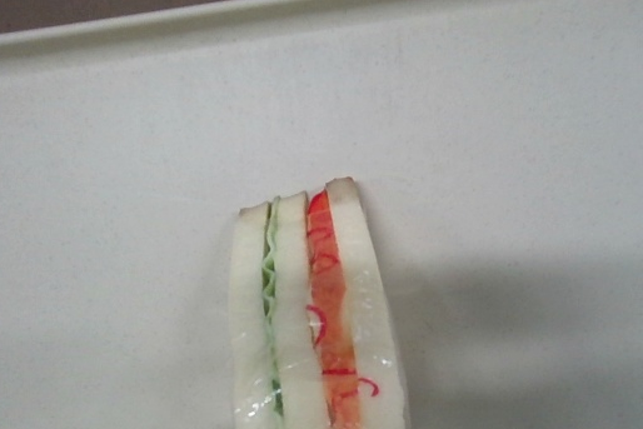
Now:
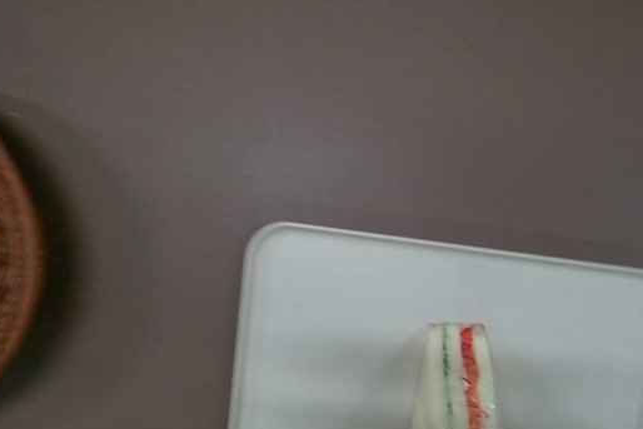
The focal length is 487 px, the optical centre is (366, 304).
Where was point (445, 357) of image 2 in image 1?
[269, 271]
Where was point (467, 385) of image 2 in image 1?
[318, 325]
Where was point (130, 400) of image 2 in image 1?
out of view
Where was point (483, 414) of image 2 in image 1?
[364, 388]
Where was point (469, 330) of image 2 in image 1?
[323, 198]
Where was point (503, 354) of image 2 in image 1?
[418, 236]
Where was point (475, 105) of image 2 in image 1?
out of view
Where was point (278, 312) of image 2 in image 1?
out of view
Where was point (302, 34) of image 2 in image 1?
out of view
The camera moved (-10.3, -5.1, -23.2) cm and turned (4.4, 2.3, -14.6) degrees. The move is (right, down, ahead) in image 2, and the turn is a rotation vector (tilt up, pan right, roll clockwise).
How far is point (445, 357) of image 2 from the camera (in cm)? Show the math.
Same point in image 1: (269, 271)
Lens distortion: small
With the camera's turn undone = (269, 271) rotated by (-4.4, -2.3, 14.6) degrees = (256, 282)
Shift in x = 256 - 445 = -189 px
Pixels from centre = 256 - 366 = -110 px
Depth = (focal length * move right - pixels from centre * move ahead) / shift = (487 * (-10.3) - (-110) * (-23.2)) / (-189) = (-5016.1 - 2552) / (-189) = -7568.1 / (-189) = 40.0 cm
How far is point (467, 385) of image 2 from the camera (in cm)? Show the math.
Same point in image 1: (318, 325)
Lens distortion: small
With the camera's turn undone = (318, 325) rotated by (-4.4, -2.3, 14.6) degrees = (290, 347)
Shift in x = 290 - 467 = -177 px
Pixels from centre = 290 - 366 = -76 px
Depth = (focal length * move right - pixels from centre * move ahead) / shift = (487 * (-10.3) - (-76) * (-23.2)) / (-177) = (-5016.1 - 1763.2) / (-177) = -6779.3 / (-177) = 38.3 cm
